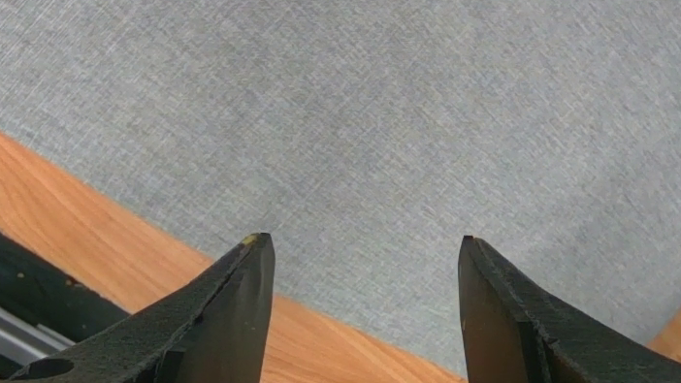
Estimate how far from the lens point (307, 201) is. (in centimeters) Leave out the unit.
30.6
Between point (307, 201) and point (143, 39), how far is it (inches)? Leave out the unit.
4.2
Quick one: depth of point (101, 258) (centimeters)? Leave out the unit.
28.8
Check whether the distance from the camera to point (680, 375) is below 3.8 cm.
no
